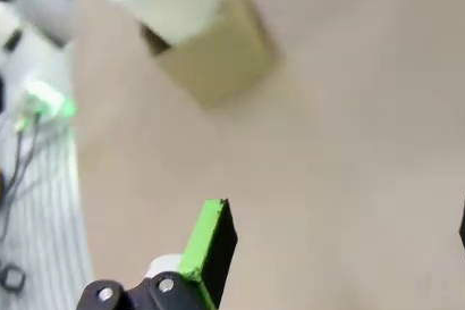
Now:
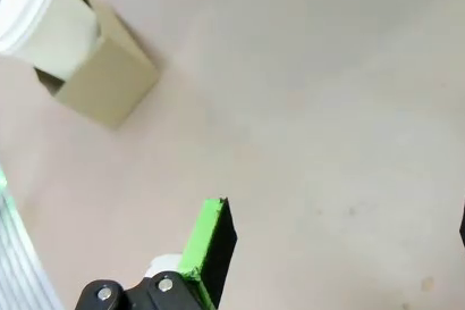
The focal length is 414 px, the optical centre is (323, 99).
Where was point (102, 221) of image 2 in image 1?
[163, 200]
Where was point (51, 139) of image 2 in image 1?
[137, 94]
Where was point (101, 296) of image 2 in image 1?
on the gripper
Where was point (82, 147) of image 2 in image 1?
[167, 115]
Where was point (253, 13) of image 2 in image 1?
[392, 41]
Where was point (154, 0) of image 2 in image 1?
out of view
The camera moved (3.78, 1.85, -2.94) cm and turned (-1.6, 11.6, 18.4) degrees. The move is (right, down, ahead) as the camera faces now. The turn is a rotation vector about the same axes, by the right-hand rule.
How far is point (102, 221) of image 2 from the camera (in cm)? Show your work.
In image 1: (163, 200)
Lens distortion: too large to triangulate
Estimated depth ≈ 37.1 cm
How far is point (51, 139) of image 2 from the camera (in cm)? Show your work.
In image 1: (137, 94)
Lens distortion: too large to triangulate
Estimated depth ≈ 44.1 cm
